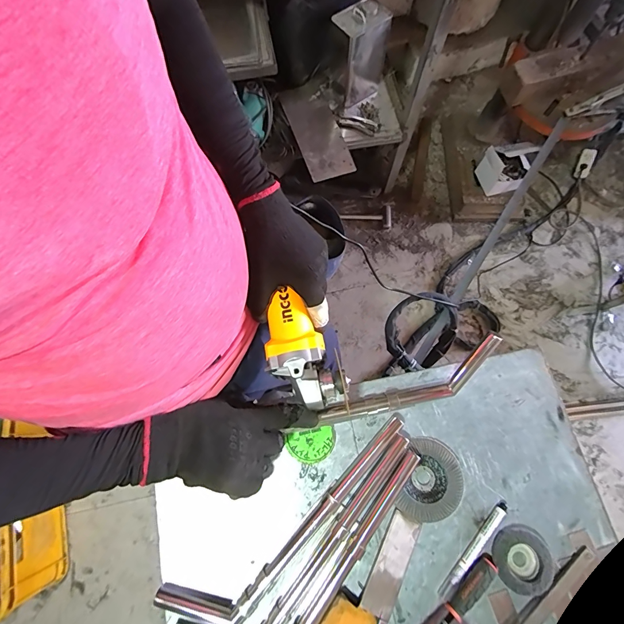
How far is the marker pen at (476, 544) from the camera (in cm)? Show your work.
Edges: (505, 504), (441, 599)
True size across the line of sight: about 13.8 cm
Apparent size = sqrt((505 - 441)^2 + (599 - 504)^2) = 115 px
Focal length: about 350 px
Depth = focal length * true size / apparent size = 350 * 13.8 / 115 = 42.0 cm
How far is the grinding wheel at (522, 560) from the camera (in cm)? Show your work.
Edges: (522, 524), (522, 596)
True size across the line of sight: about 8.5 cm
Apparent size = 596 - 524 = 72 px
Depth = focal length * true size / apparent size = 350 * 8.5 / 72 = 41.3 cm
